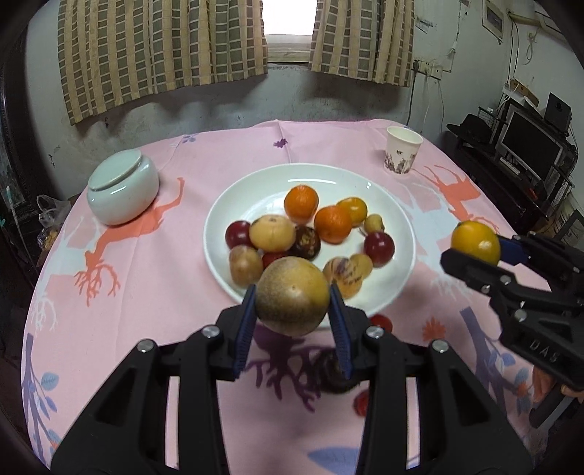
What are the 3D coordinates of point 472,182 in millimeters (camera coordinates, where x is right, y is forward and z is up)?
(421, 388, 115)

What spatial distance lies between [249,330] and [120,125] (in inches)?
44.00

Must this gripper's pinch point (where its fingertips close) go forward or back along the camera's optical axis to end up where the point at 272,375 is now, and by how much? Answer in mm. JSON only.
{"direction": "forward", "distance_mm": 43}

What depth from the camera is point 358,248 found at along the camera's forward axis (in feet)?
0.893

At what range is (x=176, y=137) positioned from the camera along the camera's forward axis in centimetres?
47.1

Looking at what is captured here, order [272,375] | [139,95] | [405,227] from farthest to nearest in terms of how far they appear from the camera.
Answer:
[139,95] > [405,227] > [272,375]

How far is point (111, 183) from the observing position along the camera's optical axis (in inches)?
9.67

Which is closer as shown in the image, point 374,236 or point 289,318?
point 289,318

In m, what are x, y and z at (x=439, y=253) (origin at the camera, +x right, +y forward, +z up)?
(0.212, 0.271, -0.031)

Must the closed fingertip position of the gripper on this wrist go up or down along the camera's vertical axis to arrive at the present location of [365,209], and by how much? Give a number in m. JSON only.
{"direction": "up", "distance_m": 0.064}

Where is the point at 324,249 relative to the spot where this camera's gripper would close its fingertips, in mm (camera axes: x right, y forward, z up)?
(40, 141, 14)

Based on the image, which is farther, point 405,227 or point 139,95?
point 139,95

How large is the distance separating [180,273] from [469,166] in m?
1.361

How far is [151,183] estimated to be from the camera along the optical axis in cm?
30.7

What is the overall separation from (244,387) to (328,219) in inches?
7.73

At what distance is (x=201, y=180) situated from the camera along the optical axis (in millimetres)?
353

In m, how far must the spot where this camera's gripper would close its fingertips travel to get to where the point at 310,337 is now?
0.097

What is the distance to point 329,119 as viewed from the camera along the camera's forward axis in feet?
3.171

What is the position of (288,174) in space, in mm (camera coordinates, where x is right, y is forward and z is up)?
(-6, 343, 90)

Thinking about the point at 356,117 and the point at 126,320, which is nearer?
the point at 126,320

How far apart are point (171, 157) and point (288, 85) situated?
0.660 meters

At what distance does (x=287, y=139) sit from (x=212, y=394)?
0.461 metres

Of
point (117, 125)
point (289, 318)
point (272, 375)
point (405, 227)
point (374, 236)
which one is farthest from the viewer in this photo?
point (117, 125)

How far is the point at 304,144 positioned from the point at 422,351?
0.431 metres

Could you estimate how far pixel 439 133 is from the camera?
106.1 centimetres

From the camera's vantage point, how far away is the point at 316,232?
262mm

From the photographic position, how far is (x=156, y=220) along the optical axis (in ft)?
0.963
